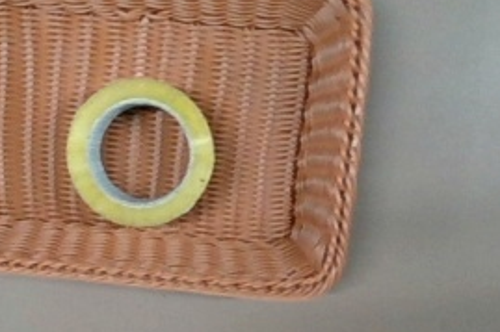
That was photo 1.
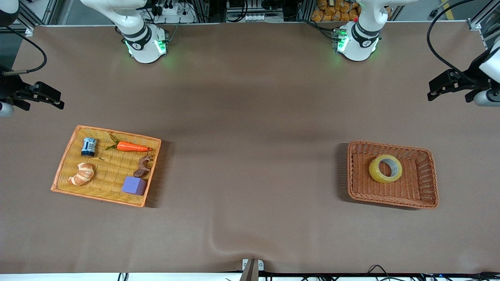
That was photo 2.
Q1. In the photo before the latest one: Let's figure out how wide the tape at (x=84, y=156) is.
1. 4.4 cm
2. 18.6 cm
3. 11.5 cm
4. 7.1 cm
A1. 3

